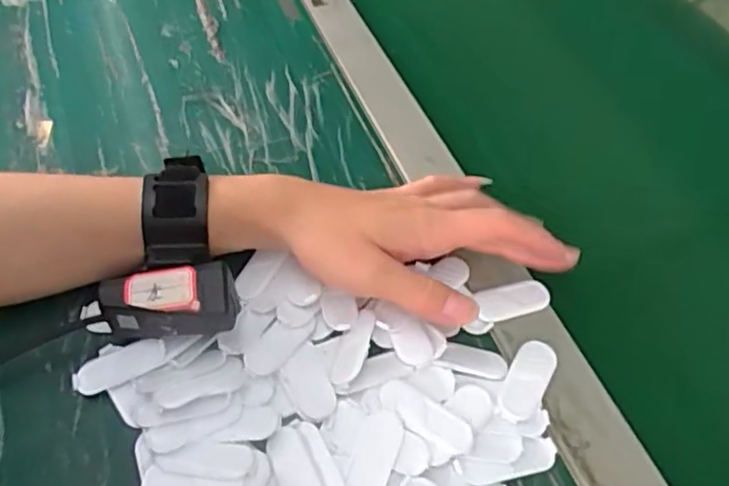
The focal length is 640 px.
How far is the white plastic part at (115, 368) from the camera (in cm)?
34.8
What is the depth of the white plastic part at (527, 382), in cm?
33.7
